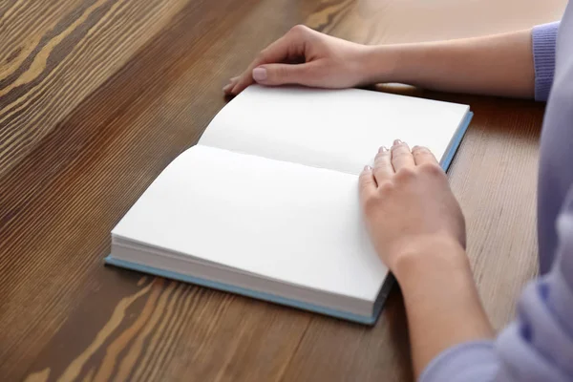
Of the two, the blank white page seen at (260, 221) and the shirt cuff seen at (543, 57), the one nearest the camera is the blank white page.
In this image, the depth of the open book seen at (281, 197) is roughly 915 mm.
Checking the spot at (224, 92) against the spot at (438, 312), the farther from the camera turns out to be the spot at (224, 92).
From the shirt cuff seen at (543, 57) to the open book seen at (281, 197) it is 296 mm.
